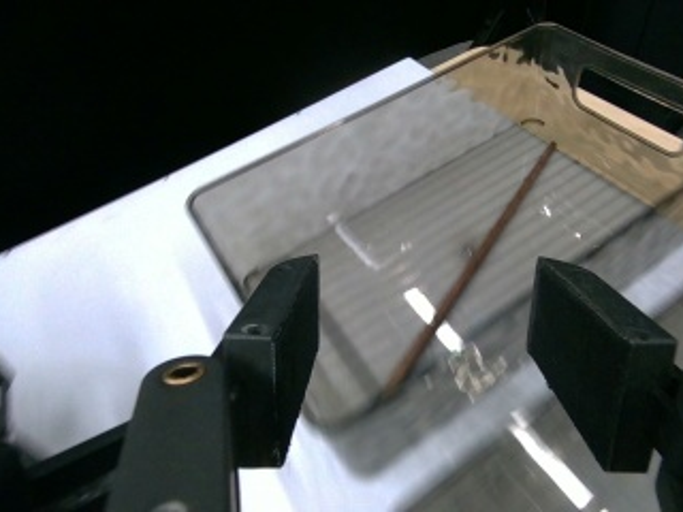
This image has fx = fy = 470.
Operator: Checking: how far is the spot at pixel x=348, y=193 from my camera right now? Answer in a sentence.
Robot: The spot at pixel x=348, y=193 lies at roughly 12 inches from the camera.
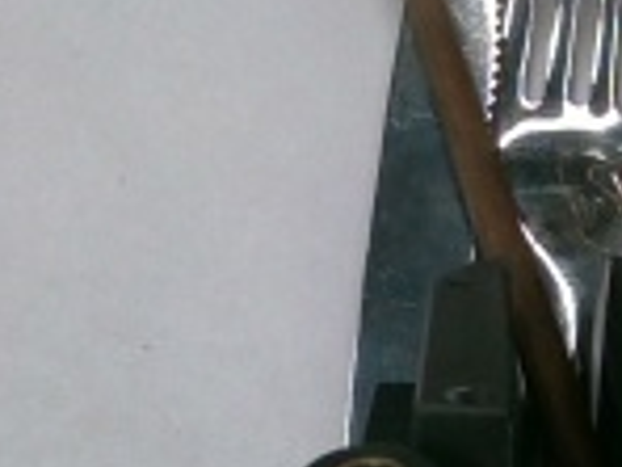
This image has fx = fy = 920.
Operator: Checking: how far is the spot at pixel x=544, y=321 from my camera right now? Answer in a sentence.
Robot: The spot at pixel x=544, y=321 lies at roughly 4 inches from the camera.
